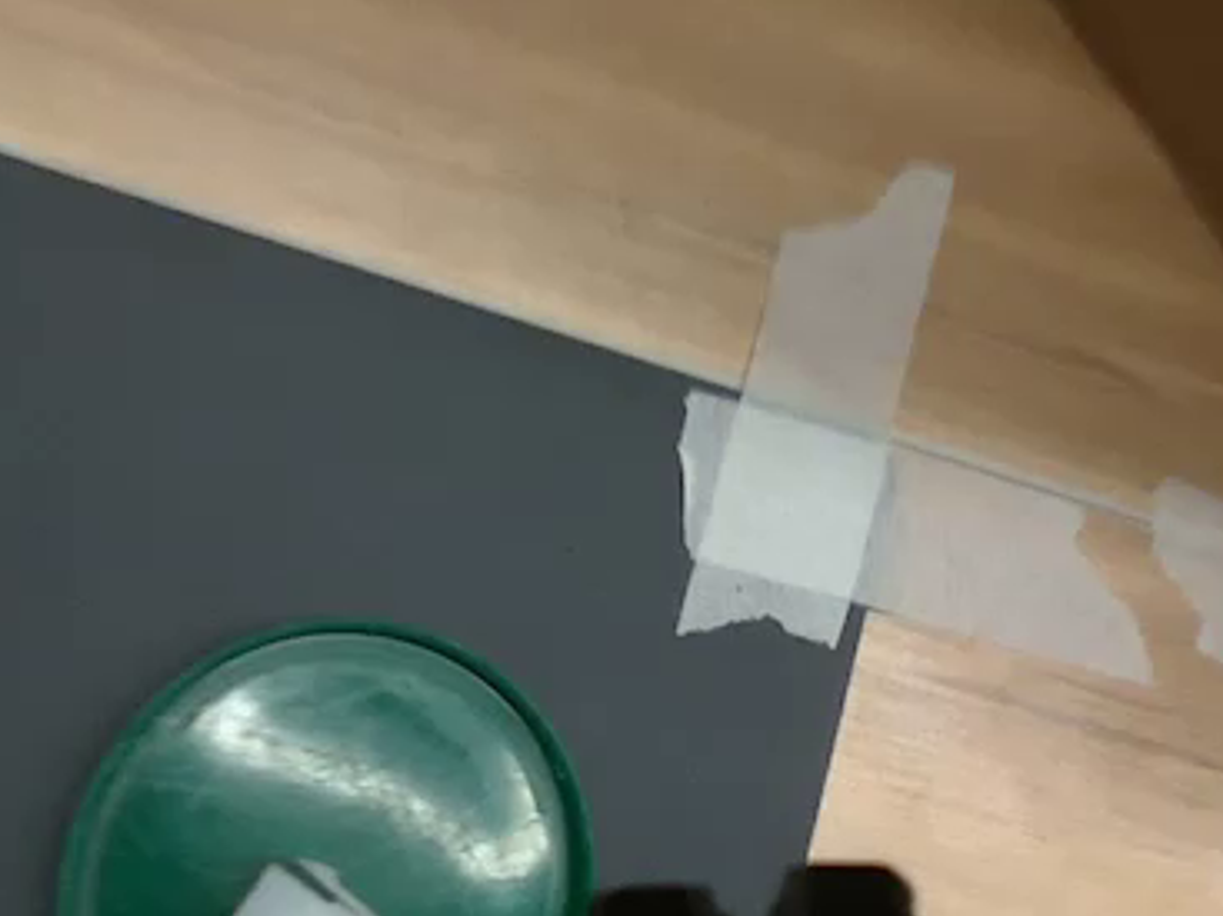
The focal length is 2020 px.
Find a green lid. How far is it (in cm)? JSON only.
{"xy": [351, 747], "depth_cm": 35.6}
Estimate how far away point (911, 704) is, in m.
0.38
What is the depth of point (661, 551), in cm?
37.9
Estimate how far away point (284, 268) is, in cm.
37.4
